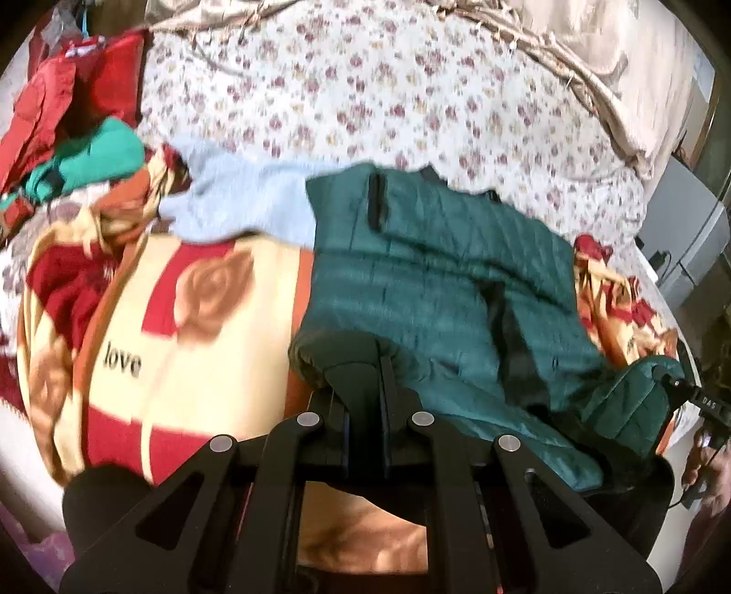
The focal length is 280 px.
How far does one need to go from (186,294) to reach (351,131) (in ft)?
1.351

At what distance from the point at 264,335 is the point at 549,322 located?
1.235ft

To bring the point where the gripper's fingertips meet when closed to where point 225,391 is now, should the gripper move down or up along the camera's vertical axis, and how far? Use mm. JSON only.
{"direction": "down", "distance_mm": 42}

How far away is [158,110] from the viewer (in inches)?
15.62

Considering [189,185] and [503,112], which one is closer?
[189,185]

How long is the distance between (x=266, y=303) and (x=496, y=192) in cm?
47.3

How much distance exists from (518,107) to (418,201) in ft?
1.383

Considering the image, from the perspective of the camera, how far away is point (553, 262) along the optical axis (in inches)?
16.11

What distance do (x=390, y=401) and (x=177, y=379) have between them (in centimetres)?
21.4

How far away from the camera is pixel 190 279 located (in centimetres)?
28.1

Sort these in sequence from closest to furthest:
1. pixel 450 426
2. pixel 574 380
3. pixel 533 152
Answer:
pixel 450 426, pixel 574 380, pixel 533 152

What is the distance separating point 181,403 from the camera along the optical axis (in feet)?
0.631

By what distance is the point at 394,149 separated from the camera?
19.13 inches

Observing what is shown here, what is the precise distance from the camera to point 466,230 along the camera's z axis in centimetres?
35.9

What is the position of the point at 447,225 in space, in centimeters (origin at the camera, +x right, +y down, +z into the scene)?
(11.6, -10.1, 36.0)

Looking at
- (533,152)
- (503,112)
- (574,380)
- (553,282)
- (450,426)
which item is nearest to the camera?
(450,426)

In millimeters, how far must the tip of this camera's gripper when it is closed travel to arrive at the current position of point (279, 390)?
122

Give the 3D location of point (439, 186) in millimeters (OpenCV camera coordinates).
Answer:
(122, -177, 405)

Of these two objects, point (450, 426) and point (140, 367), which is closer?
point (450, 426)

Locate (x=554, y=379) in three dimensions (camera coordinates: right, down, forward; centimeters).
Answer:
(23.1, 9.6, 27.0)

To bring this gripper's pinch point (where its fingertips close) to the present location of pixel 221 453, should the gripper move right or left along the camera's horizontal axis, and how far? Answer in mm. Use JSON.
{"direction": "left", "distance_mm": 37}

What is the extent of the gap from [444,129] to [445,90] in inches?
3.63

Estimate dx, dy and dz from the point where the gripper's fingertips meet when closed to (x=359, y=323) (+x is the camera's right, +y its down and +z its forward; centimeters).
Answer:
(-0.2, -1.2, 13.3)

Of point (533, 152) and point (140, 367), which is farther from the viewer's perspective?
point (533, 152)

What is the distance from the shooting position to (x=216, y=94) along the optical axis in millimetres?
417

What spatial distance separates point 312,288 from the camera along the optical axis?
291 mm

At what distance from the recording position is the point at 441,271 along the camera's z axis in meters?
0.351
